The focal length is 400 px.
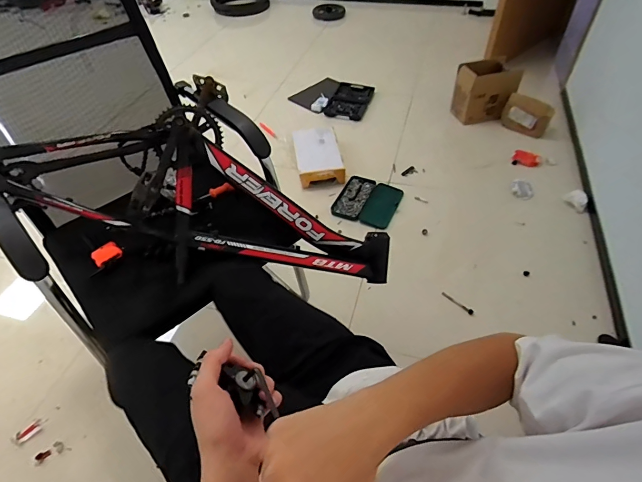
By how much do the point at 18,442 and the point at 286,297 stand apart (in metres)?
0.890

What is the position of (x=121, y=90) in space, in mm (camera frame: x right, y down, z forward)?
(-519, -392, 1027)

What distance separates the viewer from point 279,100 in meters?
2.228

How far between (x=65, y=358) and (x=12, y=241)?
0.708 metres

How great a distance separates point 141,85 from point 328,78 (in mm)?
1504

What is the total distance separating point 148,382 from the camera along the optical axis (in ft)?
2.337

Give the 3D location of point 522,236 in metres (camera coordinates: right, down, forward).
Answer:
(0.762, -0.019, 1.492)

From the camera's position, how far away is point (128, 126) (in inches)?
42.98

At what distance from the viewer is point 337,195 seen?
1.655 meters

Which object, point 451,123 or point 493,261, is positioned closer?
point 493,261

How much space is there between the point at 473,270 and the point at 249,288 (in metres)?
0.878

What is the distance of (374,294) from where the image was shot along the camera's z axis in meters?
1.243

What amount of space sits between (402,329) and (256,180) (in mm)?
671

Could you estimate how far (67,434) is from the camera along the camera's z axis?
1057 mm

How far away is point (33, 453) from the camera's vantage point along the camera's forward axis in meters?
1.029

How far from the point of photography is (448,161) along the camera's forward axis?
5.818ft

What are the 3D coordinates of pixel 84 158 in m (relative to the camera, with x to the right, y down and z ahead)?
(-0.520, -0.183, 0.870)

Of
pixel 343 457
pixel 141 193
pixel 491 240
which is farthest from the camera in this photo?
pixel 491 240

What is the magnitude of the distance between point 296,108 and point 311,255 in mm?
1460

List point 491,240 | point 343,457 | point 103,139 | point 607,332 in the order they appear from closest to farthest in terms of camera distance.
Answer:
1. point 343,457
2. point 103,139
3. point 607,332
4. point 491,240

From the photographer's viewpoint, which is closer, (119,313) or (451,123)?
(119,313)

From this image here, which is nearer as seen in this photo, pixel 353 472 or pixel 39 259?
pixel 353 472

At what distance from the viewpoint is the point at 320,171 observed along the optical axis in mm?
1648
